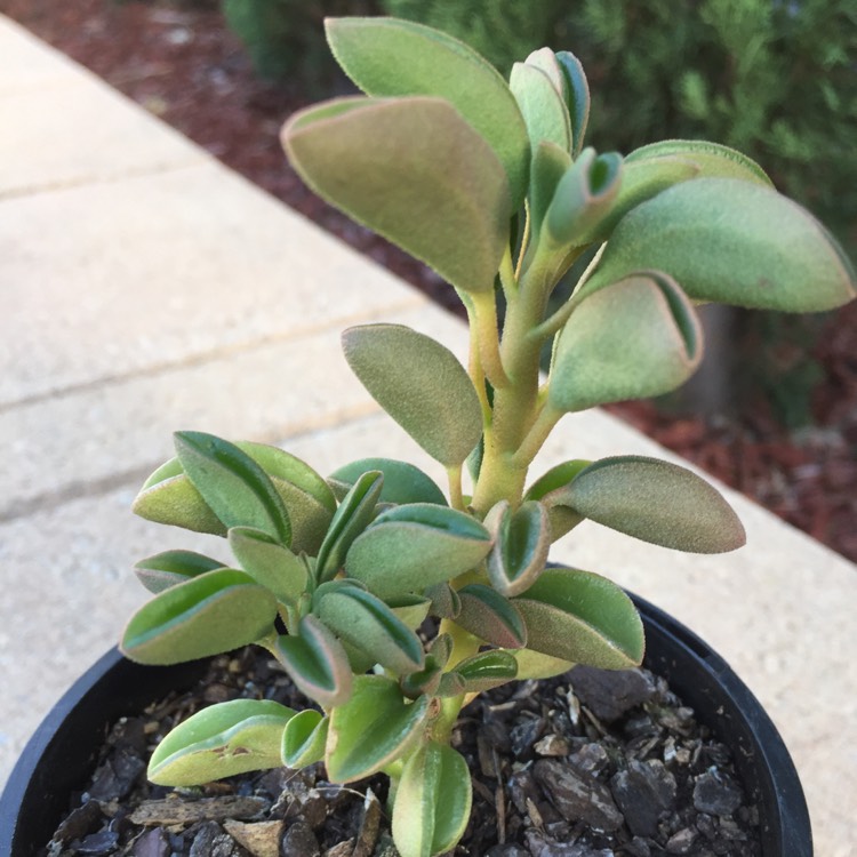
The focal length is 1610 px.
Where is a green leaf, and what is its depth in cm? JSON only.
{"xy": [410, 181], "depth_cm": 19.6}
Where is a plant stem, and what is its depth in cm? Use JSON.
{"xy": [513, 397], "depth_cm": 23.7}
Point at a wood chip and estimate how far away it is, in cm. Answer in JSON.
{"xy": [197, 810], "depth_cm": 27.7}
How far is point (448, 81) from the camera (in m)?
0.214
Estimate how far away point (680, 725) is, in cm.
29.3
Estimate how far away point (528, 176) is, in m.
0.220
